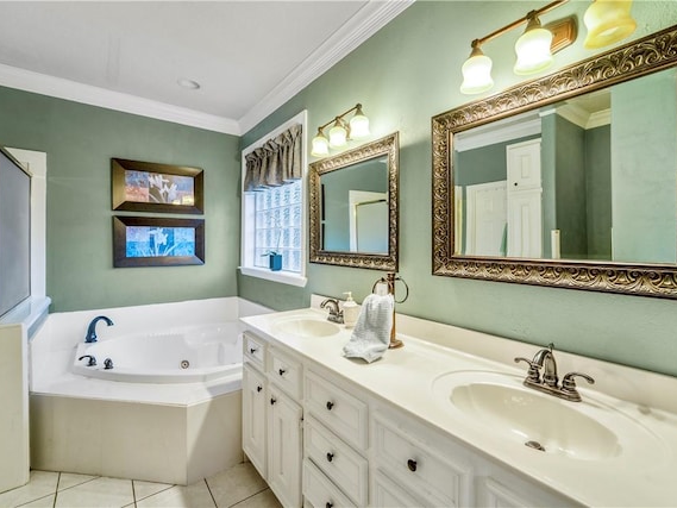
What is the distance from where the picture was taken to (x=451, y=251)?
1.34 m

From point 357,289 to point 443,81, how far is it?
3.73 feet

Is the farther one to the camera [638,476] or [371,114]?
[371,114]

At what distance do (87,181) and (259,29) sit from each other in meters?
1.92

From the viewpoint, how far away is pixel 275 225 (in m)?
3.05

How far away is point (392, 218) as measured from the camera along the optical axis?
5.36 feet

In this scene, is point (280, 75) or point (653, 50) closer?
point (653, 50)

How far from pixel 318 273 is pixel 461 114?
4.34ft

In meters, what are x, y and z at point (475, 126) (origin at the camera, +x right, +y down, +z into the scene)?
(0.54, -0.50, 1.25)

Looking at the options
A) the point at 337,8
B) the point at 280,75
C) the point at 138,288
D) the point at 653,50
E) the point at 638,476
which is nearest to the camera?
the point at 638,476

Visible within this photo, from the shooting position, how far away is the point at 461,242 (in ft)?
4.31

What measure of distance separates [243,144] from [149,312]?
183 centimetres

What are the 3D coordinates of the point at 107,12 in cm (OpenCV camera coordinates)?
(-124, -130, 179)

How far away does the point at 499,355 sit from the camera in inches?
46.0

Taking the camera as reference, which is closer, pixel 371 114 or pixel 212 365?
pixel 371 114

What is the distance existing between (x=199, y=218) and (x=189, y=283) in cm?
64

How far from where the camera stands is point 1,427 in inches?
68.9

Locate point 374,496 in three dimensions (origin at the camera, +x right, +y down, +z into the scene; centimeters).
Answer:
(11, 75, 100)

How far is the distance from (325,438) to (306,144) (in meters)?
1.85

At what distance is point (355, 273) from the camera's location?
1.91 metres

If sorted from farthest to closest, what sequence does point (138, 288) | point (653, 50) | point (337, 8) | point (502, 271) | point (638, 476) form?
point (138, 288)
point (337, 8)
point (502, 271)
point (653, 50)
point (638, 476)

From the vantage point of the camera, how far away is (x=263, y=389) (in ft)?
5.42

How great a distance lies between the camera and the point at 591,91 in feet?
3.10
